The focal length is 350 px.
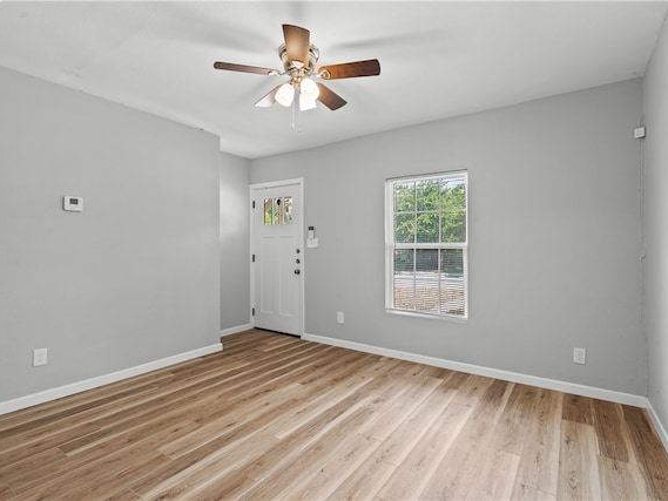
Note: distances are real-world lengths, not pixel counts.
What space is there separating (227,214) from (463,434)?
159 inches

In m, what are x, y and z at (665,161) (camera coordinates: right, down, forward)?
(2.05, -0.55, 2.17)

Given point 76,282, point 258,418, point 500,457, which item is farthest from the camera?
point 76,282

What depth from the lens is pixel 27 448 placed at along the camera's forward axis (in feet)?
7.28

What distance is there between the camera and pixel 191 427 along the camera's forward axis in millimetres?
2468

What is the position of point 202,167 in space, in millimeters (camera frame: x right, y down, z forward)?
(-1531, -972, 4130)

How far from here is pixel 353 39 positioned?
2296 mm

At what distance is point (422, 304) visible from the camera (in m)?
3.90

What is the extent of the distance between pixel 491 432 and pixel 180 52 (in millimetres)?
3371

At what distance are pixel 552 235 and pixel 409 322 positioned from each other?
165 centimetres

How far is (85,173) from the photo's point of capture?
3.14 meters

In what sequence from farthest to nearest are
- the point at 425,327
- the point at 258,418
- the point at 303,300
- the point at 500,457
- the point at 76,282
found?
the point at 303,300
the point at 425,327
the point at 76,282
the point at 258,418
the point at 500,457

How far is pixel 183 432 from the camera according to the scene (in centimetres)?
240

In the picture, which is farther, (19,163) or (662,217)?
(19,163)

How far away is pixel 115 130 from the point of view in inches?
132

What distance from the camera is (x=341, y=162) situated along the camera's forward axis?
4.46 m

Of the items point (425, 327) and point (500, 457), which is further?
point (425, 327)

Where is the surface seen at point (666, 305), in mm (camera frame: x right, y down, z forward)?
(2066, 343, 2184)

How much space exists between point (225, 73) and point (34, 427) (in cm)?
291

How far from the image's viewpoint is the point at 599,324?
9.53 feet

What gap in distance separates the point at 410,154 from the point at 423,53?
59.0 inches

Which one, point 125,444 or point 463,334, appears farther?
point 463,334

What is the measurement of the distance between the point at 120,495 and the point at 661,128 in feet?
12.4
